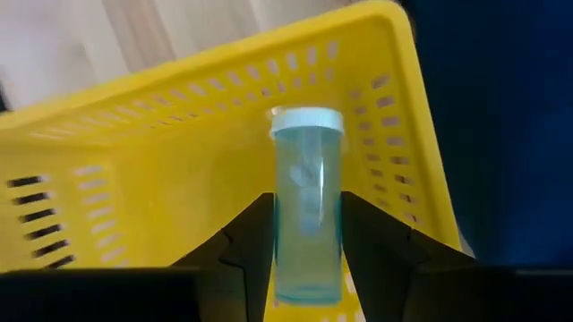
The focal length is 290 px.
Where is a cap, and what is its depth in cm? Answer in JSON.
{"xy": [307, 119], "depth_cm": 9.9}
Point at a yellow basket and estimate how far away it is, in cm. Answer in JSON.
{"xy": [134, 187], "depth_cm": 16.5}
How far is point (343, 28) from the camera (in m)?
0.101
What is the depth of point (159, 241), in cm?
16.7
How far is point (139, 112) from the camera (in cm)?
12.8
